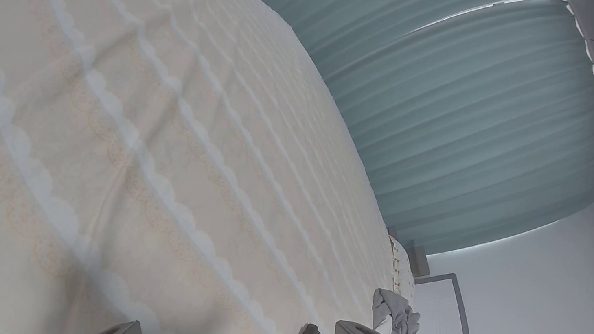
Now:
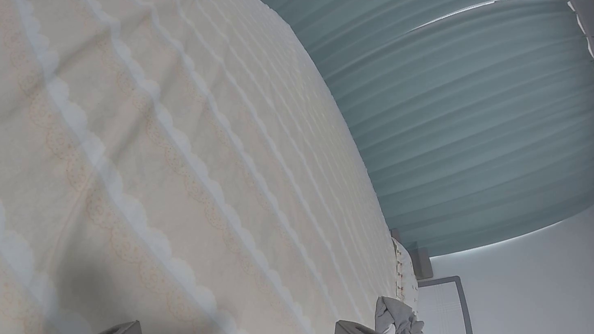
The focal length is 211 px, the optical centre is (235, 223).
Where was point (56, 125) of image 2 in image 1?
[97, 110]
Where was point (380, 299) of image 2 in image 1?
[377, 291]
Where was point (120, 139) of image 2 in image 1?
[151, 127]
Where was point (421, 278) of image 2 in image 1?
[418, 275]
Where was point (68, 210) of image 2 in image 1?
[110, 183]
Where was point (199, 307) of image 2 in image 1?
[218, 276]
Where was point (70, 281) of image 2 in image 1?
[110, 244]
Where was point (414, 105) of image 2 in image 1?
[411, 106]
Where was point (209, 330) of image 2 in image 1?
[226, 297]
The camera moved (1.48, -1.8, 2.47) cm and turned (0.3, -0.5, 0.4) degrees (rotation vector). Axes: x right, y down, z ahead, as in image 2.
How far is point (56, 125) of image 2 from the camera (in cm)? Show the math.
Same point in image 1: (97, 110)
Lens distortion: too large to triangulate
Depth ≈ 10.5 cm
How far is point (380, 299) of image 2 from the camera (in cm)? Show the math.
Same point in image 1: (377, 291)
Lens distortion: too large to triangulate
Depth ≈ 56.9 cm
